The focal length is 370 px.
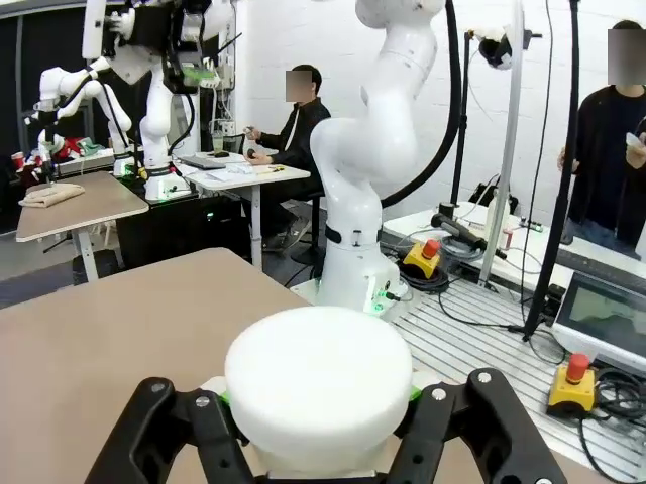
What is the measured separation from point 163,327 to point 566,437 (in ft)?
2.166

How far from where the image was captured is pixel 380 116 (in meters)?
0.594

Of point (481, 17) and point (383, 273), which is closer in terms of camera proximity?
point (383, 273)

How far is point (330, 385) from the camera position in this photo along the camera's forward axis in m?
0.095

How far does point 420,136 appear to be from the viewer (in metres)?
2.762

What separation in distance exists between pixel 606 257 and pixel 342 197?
100.2cm

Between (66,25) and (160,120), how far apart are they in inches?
126.35

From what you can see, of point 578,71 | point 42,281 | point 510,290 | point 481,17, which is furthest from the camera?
point 42,281

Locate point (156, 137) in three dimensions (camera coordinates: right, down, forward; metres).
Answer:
(-0.723, -0.487, 1.444)

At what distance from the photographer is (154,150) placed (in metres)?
1.476

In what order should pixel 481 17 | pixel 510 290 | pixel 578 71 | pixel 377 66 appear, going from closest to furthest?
pixel 578 71 < pixel 377 66 < pixel 510 290 < pixel 481 17

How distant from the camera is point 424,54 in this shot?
2.010 feet

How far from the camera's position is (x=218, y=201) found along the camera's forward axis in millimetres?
2783

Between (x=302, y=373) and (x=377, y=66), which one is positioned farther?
(x=377, y=66)

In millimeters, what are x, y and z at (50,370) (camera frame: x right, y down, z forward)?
(-356, 161, 367)

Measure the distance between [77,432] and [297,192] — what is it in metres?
2.218

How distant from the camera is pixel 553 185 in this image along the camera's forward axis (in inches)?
82.09

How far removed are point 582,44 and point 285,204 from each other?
8.555ft

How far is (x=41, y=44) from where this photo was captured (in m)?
2.679

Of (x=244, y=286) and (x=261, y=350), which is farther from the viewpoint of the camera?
(x=244, y=286)

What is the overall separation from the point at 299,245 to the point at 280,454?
2.809 metres

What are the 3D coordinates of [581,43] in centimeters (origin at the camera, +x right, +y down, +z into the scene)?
(169.5, -133.3, 166.2)

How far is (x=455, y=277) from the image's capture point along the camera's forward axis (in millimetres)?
949
